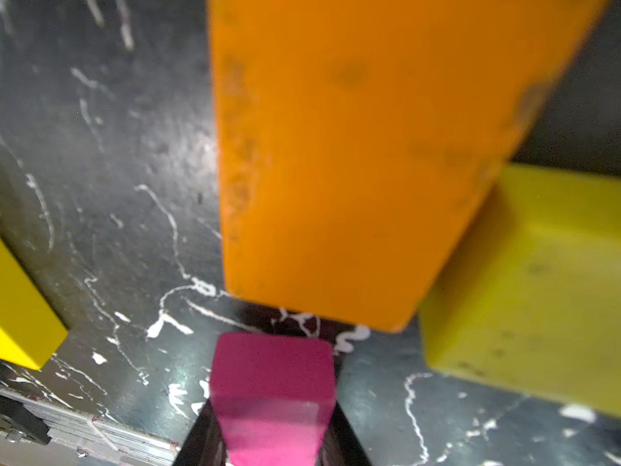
Seen from the gripper's frame, the fingertips reach the magenta block near (272, 396) by moving 1 millimeter left, 27 millimeters up and 17 millimeters back.
The lateral shift required before the jaws line up with the yellow block near (576, 300) is 34 millimeters right.
In the wrist camera frame, the gripper points at the yellow block near (576, 300) by going up.
